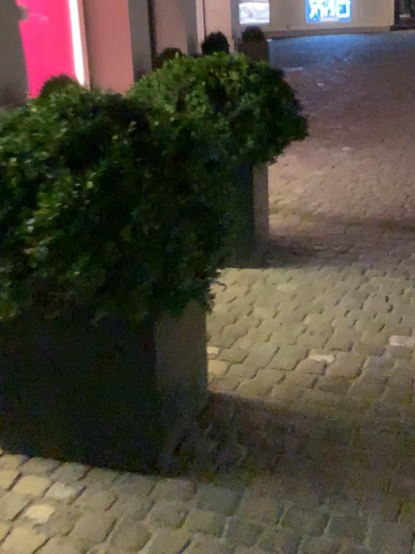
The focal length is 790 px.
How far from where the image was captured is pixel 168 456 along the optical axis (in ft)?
7.34

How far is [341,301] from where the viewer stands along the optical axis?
3.33 metres

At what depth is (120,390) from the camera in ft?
6.89

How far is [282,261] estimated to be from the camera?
3.81 meters

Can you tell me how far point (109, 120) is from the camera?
2.04 metres

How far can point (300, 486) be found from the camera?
215 centimetres

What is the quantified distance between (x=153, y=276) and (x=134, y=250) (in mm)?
83

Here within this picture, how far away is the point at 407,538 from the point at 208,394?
0.83 meters

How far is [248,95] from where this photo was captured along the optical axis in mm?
3482

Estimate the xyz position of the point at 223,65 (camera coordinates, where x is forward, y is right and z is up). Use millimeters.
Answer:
(3594, 74, 979)

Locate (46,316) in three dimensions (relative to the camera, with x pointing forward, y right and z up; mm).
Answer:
(2070, -421, -103)

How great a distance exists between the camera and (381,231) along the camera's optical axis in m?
4.17

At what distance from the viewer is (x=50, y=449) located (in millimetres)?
2224

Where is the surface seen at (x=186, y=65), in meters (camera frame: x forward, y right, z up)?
(3.54, -0.10, 0.96)

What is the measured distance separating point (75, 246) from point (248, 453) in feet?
2.74
